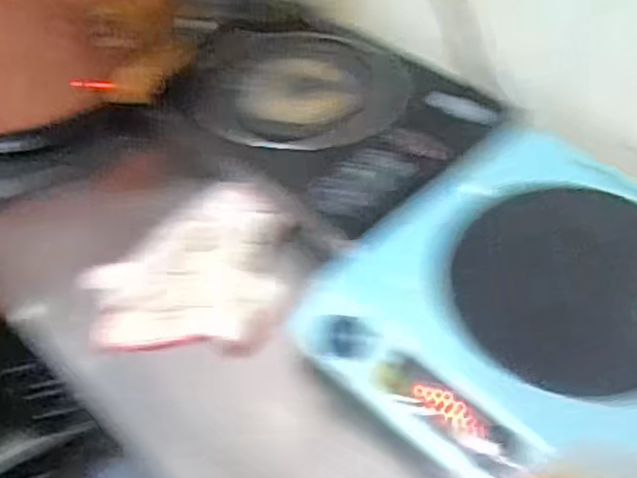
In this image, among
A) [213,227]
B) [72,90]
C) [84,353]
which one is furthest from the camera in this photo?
[72,90]

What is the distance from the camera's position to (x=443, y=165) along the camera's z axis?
2.394ft

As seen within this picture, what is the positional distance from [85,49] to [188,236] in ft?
0.91

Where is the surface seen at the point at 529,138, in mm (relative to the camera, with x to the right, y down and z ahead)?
(225, -107, 745)

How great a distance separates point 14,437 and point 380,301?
0.90 metres

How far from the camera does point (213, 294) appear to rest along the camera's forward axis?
2.321 feet

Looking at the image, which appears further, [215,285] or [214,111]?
[214,111]

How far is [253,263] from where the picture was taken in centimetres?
73.0

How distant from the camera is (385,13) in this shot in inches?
34.49

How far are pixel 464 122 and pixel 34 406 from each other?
930mm

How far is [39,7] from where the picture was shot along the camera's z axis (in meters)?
0.81

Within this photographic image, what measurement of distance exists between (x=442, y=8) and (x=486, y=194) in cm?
26.5

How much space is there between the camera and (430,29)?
0.83 metres

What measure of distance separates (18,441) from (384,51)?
3.078 feet

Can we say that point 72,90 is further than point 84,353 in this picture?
Yes

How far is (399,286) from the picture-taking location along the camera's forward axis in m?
0.64

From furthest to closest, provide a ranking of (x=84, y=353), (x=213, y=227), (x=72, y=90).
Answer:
(x=72, y=90)
(x=213, y=227)
(x=84, y=353)

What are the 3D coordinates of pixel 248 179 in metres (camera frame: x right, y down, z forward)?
(-0.079, -0.068, 0.802)

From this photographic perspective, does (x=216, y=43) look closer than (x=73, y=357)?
No

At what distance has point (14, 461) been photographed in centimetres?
126.0

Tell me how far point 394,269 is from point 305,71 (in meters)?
0.36

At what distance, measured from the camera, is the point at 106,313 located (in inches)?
26.43

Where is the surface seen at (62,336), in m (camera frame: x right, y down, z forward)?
(-0.244, 0.093, 0.672)
